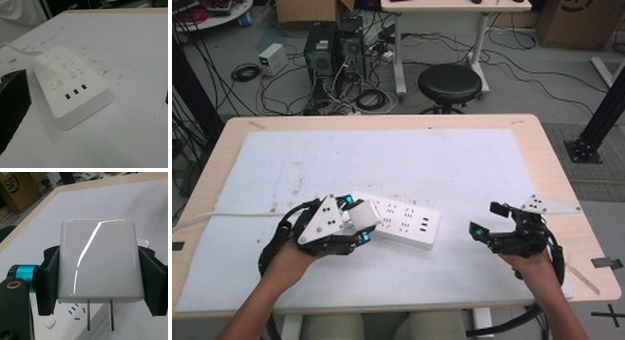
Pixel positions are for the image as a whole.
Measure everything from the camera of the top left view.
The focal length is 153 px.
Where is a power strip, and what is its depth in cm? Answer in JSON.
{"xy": [73, 85], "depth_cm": 23.9}
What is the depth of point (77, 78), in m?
0.251
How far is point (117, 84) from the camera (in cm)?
25.5
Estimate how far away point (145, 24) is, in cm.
38.6
